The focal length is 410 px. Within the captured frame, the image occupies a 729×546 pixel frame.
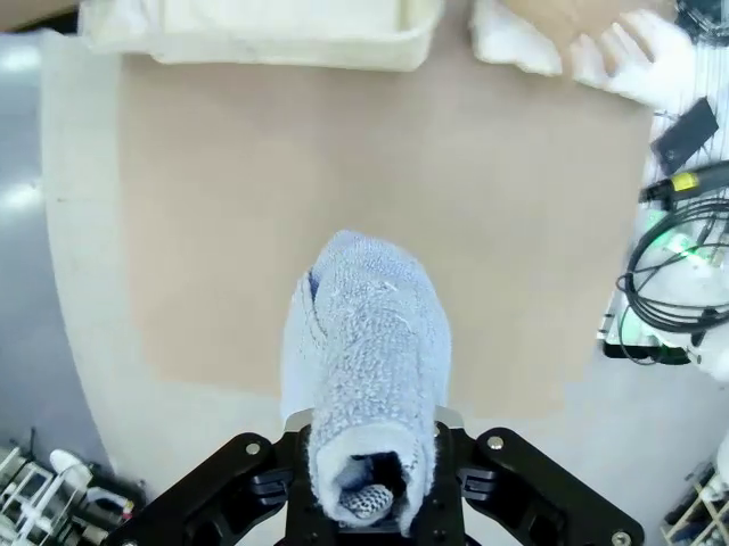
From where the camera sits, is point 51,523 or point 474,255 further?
point 51,523

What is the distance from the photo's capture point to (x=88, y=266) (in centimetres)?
144.2

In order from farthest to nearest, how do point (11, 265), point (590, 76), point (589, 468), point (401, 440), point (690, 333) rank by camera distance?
point (589, 468), point (11, 265), point (690, 333), point (590, 76), point (401, 440)

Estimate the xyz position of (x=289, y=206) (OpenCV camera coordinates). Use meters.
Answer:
(-0.076, -0.073, 0.415)

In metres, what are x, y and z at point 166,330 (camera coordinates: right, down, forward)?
(-0.252, 0.068, 0.485)

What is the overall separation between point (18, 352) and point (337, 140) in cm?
234.0

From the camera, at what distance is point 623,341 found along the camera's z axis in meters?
0.609

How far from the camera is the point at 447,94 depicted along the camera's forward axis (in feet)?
1.195

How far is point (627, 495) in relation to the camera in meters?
1.832

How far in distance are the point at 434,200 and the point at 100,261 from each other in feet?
4.998

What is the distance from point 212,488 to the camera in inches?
3.52

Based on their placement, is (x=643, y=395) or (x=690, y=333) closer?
(x=690, y=333)

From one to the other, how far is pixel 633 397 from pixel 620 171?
165.1 centimetres

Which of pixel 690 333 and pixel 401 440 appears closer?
pixel 401 440

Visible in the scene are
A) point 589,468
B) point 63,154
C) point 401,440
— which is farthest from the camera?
point 589,468

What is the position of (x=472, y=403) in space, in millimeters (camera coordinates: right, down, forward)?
(141, 164, 507)

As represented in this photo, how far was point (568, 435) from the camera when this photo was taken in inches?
64.25

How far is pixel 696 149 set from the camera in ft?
1.554

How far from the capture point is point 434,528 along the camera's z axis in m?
0.079

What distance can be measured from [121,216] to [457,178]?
0.381 metres

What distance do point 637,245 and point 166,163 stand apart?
66.2 cm

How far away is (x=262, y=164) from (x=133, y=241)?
0.623ft

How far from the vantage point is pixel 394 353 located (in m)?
0.105
